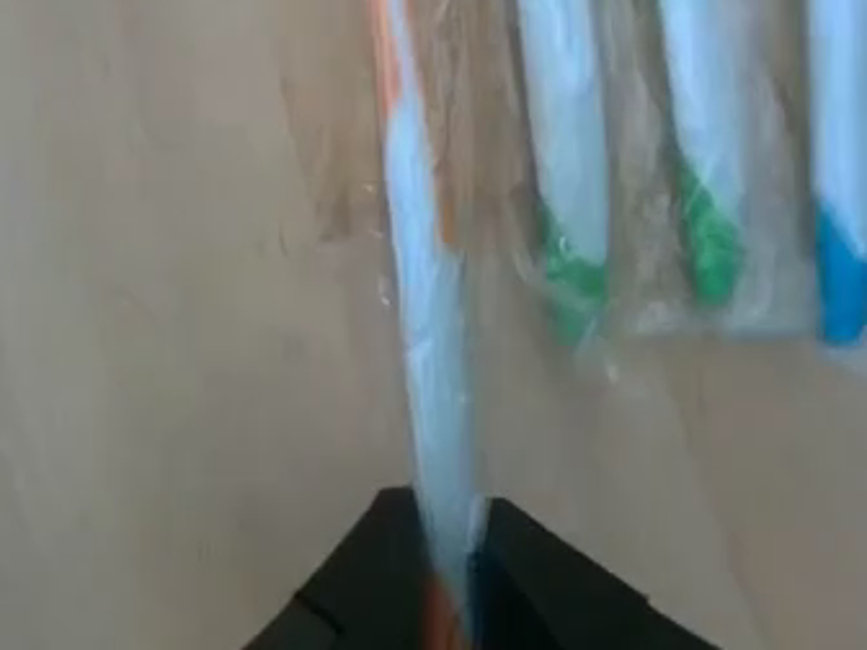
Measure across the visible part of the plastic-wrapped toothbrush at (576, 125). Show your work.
Physical size ≈ 1.1 cm
Edge pixels: (532, 130), (604, 122)
Size in the image = √((604 - 532)² + (130 - 122)²) = 72 px
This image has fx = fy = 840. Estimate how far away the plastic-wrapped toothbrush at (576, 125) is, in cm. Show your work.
Depth = focal length · physical size / size in the image = 840 · 1.1 / 72 = 12.8 cm
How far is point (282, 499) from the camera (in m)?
0.12
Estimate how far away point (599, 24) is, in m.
0.14
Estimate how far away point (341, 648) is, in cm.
6.6
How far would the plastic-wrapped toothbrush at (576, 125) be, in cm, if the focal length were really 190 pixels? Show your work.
Depth = focal length · physical size / size in the image = 190 · 1.1 / 72 = 2.9 cm
